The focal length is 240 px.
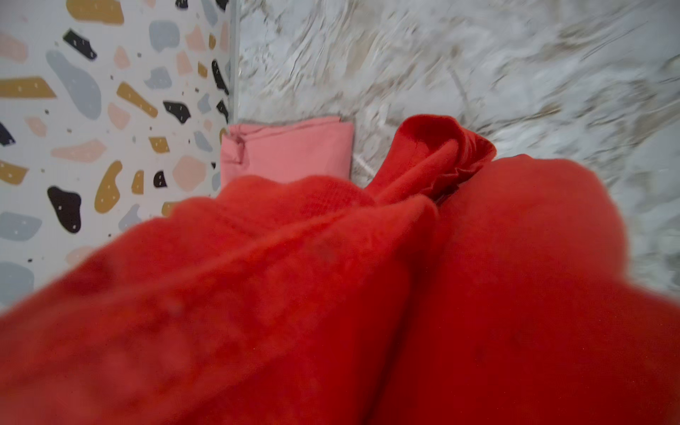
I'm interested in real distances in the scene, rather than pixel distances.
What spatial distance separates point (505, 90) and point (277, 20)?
1.146 feet

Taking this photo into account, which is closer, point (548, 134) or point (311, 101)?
point (548, 134)

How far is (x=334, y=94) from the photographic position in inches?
13.59

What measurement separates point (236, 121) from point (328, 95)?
17.3 cm

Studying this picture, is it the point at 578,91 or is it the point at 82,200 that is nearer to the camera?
the point at 578,91

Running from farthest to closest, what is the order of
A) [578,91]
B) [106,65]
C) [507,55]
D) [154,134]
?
[154,134] > [106,65] > [507,55] > [578,91]

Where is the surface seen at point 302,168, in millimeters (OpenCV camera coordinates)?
(-44, -67, 323)

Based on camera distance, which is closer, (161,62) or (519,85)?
(519,85)

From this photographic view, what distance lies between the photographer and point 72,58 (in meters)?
0.272

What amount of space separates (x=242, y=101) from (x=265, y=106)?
0.050 meters

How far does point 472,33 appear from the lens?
0.286m

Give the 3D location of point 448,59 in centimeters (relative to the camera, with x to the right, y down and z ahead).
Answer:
(14.0, -18.7, 29.4)

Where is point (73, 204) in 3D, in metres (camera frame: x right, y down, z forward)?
(-0.303, -0.019, 0.275)

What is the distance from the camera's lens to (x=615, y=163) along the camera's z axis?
238mm

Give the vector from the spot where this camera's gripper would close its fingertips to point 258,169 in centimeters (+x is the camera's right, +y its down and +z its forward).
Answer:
(-11.2, -12.1, 25.1)

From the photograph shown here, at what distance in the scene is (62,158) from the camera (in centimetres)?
26.7

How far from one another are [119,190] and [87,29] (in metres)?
0.178

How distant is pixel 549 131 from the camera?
25.7 cm

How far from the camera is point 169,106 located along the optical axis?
37.3cm

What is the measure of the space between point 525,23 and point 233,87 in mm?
436

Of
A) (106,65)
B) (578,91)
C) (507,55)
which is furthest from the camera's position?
(106,65)

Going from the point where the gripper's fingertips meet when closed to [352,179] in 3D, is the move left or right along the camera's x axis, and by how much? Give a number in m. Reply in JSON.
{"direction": "right", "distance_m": 0.024}

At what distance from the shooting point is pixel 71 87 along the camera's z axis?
273 millimetres

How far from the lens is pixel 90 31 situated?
287 millimetres

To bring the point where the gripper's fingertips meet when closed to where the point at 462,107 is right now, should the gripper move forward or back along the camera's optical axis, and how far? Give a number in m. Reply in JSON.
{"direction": "forward", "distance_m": 0.193}

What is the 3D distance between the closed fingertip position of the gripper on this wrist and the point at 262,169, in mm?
296

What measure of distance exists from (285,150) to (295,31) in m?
0.189
